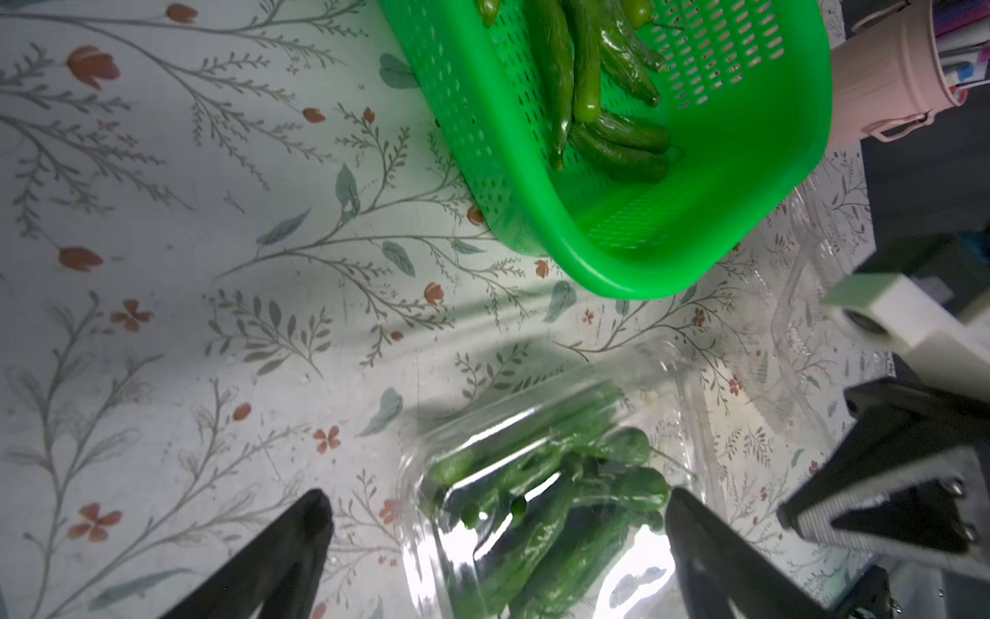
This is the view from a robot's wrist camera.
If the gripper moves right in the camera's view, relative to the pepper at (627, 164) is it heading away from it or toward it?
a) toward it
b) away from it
a)
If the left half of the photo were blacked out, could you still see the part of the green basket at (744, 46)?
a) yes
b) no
a)
